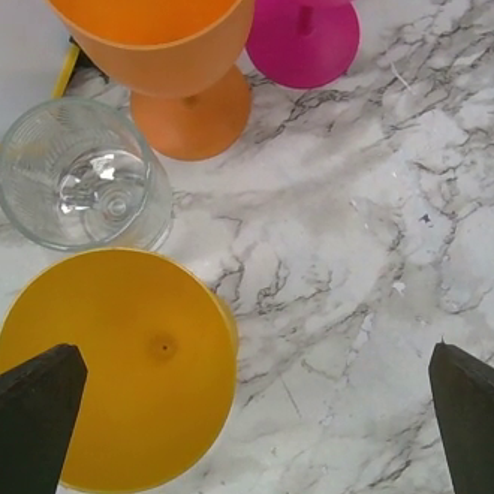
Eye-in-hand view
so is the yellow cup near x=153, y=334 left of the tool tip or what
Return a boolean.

true

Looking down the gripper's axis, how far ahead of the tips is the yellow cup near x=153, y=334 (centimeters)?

5.2

